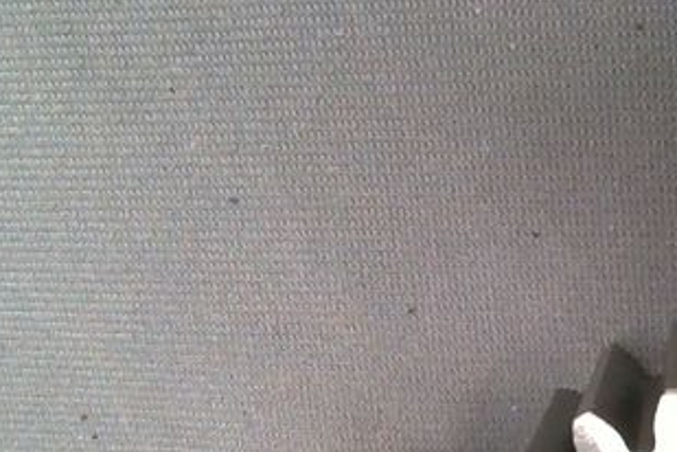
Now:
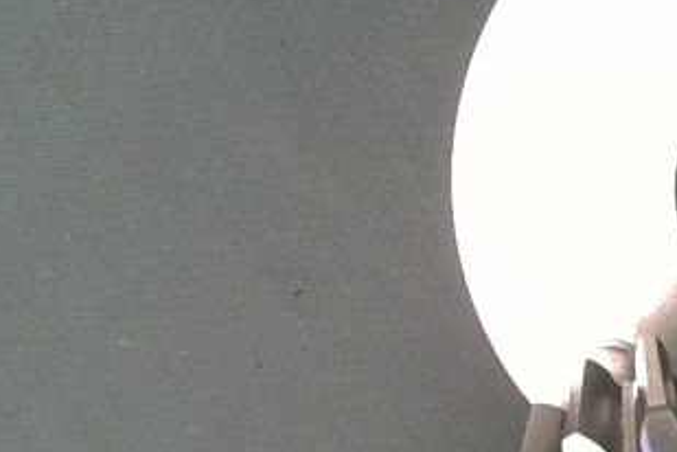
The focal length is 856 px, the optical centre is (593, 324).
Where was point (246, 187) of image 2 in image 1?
out of view
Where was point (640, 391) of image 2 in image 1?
on the gripper
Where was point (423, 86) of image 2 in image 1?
out of view
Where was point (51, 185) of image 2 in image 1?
out of view
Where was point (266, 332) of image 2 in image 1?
out of view
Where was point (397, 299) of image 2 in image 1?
out of view
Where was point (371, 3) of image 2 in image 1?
out of view
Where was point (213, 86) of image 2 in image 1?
out of view
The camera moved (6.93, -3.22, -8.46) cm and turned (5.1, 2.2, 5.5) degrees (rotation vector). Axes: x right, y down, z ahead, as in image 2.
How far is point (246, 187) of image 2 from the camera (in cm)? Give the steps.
Match in image 1: out of view, so can't triangulate
Depth by eye ≈ 17.0 cm
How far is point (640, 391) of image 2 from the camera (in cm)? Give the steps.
Match in image 1: it moves with the camera, so can't triangulate
Depth by eye ≈ 9.5 cm
